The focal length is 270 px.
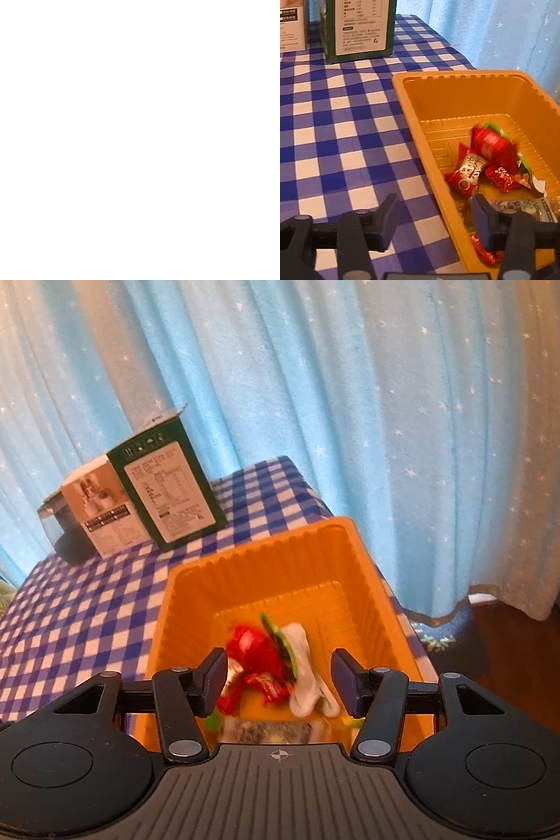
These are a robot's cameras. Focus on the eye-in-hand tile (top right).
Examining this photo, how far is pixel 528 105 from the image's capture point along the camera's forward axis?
38.0 centimetres

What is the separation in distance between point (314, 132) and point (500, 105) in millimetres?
274

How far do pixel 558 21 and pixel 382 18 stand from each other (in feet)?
2.250

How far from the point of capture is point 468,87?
0.374 metres

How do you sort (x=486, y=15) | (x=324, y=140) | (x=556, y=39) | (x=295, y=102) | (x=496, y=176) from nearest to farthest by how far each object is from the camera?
1. (x=496, y=176)
2. (x=324, y=140)
3. (x=295, y=102)
4. (x=486, y=15)
5. (x=556, y=39)

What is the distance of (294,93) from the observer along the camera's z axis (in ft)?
1.275

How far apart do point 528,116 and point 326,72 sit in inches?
13.07

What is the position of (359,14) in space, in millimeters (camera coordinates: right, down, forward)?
(-105, -211, 421)

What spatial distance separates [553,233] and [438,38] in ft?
1.873

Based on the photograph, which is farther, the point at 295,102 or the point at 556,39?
the point at 556,39

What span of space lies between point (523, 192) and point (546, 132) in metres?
0.102

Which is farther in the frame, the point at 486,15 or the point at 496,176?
the point at 486,15

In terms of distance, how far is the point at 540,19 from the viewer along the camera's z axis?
765mm

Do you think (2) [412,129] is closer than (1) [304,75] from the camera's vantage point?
Yes

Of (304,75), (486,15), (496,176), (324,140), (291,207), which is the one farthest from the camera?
(486,15)

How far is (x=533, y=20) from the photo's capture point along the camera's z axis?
2.506 ft

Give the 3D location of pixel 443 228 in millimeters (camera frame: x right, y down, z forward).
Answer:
(23, 90, 266)

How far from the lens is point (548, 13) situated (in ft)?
2.518

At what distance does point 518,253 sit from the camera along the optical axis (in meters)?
0.069

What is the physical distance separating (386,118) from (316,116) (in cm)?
9.8

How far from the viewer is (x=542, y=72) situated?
974 millimetres

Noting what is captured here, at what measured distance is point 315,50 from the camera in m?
0.495

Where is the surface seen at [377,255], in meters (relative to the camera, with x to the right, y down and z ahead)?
(-0.041, 0.107, 0.237)
